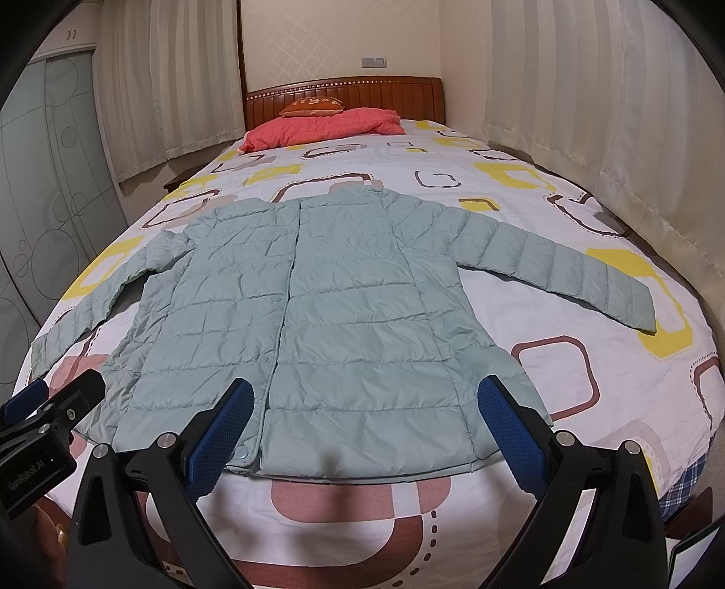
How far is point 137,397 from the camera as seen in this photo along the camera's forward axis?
0.204m

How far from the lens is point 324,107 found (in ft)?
4.134

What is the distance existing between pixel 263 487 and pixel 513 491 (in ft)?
0.617

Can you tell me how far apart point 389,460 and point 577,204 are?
77.2 cm

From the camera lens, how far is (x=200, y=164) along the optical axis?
1660 mm

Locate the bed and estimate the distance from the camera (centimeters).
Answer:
[567, 190], 61.1 centimeters

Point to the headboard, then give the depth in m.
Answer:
(345, 91), 1.467 m

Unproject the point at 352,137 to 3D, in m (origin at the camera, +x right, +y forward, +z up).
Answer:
(-0.069, 1.214, 0.834)

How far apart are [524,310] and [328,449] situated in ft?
0.903

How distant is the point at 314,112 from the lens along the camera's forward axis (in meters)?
1.260

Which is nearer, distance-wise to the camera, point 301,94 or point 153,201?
point 301,94

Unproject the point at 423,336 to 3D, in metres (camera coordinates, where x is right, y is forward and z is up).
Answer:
(0.056, 0.268, -0.032)

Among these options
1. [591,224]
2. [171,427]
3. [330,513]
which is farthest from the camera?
[591,224]

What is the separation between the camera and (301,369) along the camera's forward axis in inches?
9.11

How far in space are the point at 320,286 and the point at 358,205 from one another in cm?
24.3

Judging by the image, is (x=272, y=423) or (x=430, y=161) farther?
(x=430, y=161)

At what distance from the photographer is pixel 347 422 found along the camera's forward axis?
19.3 centimetres

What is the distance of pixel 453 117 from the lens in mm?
1469

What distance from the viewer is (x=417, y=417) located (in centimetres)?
19.9
